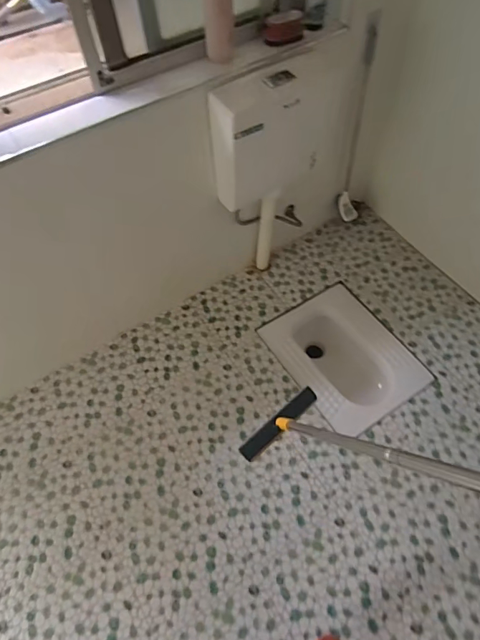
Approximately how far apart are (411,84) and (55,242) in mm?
1457

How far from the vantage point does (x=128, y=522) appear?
1282 mm

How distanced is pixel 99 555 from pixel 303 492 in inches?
24.53

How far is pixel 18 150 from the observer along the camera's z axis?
0.999m

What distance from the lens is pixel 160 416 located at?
145.9 centimetres

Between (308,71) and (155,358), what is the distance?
3.414 feet

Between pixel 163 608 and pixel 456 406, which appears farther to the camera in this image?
pixel 456 406

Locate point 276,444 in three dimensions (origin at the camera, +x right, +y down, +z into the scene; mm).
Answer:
(120, 404, 1399)

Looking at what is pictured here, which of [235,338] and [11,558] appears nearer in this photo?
[11,558]

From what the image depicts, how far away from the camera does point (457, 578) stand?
118.9 centimetres

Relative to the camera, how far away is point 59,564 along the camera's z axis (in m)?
1.231

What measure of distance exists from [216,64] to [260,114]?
17.6cm

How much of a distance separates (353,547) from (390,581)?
12.5cm

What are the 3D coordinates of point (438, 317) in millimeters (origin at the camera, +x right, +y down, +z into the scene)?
(755, -10, 1633)

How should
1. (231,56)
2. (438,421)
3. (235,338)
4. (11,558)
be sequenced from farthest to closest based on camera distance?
(235,338), (438,421), (11,558), (231,56)

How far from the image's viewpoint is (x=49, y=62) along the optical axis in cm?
126.5

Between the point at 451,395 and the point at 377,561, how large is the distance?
600 millimetres

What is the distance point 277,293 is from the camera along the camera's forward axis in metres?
1.713

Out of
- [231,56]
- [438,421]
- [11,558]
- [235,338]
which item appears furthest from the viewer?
[235,338]

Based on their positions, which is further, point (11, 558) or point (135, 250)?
point (135, 250)

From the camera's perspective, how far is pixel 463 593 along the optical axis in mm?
1173

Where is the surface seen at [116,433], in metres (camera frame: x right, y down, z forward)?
(-0.412, 0.379, 1.434)

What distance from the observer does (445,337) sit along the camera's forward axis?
1.584m
